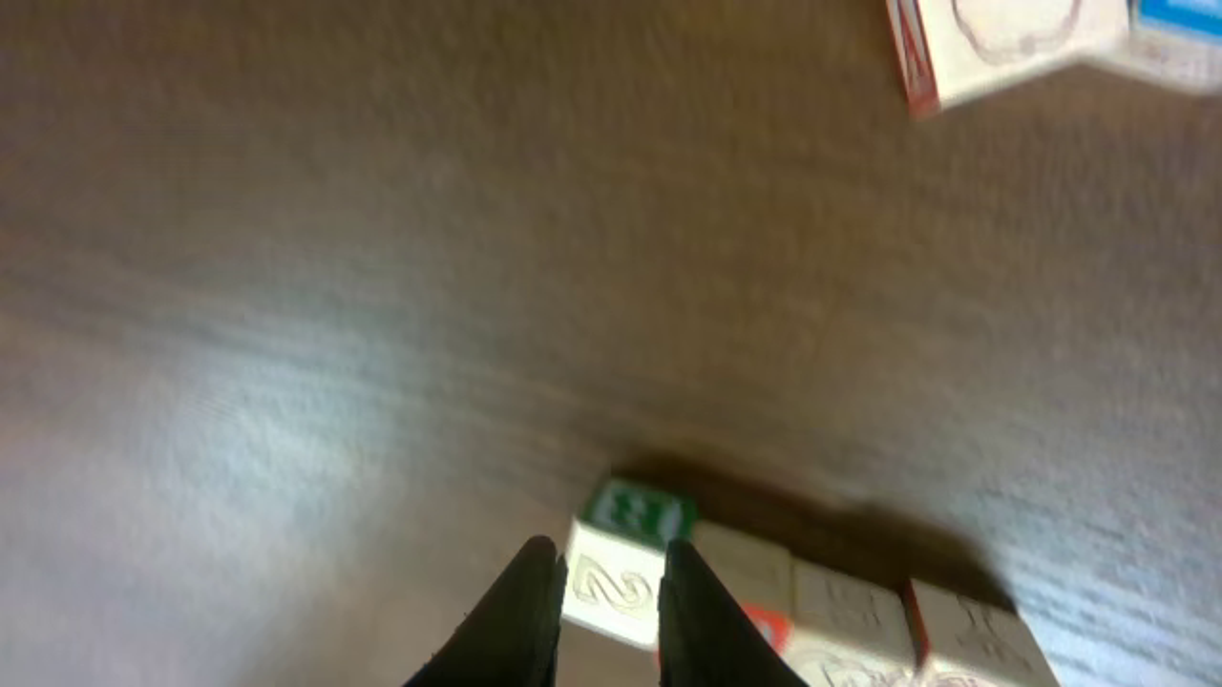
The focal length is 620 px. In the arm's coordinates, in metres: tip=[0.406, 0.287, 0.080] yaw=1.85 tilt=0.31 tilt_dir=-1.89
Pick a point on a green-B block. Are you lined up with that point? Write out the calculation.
Green-B block: at (634, 512)
Spot straight below the gripper: (686, 390)
Offset right in the image ≈ -0.011 m
Offset up in the image ≈ -0.032 m
Image right, in the arm's axes = (cos(yaw), sin(yaw)) = (cos(1.85), sin(1.85)) = (-0.276, 0.961)
Image up, in the arm's axes = (-sin(yaw), cos(yaw)) = (-0.961, -0.276)
Move = offset right * image right + offset up * image up = -0.011 * (-0.276, 0.961) + (-0.032) * (-0.961, -0.276) = (0.034, -0.002) m
Target = tip + move = (0.406, 0.287) + (0.034, -0.002) = (0.440, 0.285) m
Length of the move = sqrt(0.034^2 + (-0.002)^2) = 0.034 m
Lined up (within 0.02 m)? 0.034 >= 0.02, so no
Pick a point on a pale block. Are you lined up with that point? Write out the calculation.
Pale block: at (850, 649)
Spot straight below the gripper: (686, 390)
Offset right in the image ≈ 0.046 m
Offset up in the image ≈ -0.053 m
Image right, in the arm's axes = (cos(yaw), sin(yaw)) = (cos(1.85), sin(1.85)) = (-0.276, 0.961)
Image up, in the arm's axes = (-sin(yaw), cos(yaw)) = (-0.961, -0.276)
Move = offset right * image right + offset up * image up = 0.046 * (-0.276, 0.961) + (-0.053) * (-0.961, -0.276) = (0.038, 0.059) m
Target = tip + move = (0.406, 0.287) + (0.038, 0.059) = (0.444, 0.346) m
Length of the move = sqrt(0.038^2 + 0.059^2) = 0.070 m
Lined up (within 0.02 m)? 0.070 >= 0.02, so no
